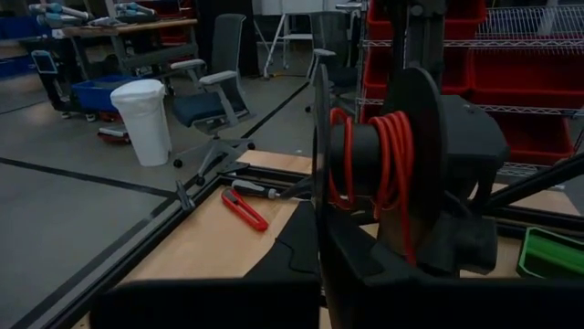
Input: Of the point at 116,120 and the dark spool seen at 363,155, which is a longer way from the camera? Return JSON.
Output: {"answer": "point at 116,120"}
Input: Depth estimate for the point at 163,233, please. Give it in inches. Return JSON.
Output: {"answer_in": 21}
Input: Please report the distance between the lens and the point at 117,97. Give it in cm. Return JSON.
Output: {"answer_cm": 220}
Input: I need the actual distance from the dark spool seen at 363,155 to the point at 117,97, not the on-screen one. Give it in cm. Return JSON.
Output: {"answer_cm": 253}
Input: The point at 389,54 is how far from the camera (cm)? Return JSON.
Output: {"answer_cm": 173}
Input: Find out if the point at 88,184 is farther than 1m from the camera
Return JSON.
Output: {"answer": true}
